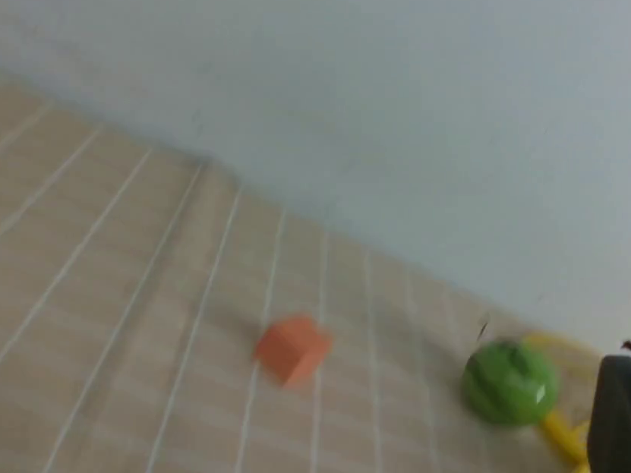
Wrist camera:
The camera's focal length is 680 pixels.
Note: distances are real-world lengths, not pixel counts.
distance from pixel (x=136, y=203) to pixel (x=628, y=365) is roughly 481 mm
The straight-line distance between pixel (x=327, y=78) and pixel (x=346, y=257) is 170 mm.
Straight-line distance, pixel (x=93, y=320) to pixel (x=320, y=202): 329 mm.
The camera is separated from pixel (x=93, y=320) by 429 mm.
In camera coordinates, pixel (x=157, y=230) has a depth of 531 mm.
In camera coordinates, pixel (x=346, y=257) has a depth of 646 mm.
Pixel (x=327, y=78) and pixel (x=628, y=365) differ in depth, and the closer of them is pixel (x=628, y=365).
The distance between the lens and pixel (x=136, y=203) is 546 mm.
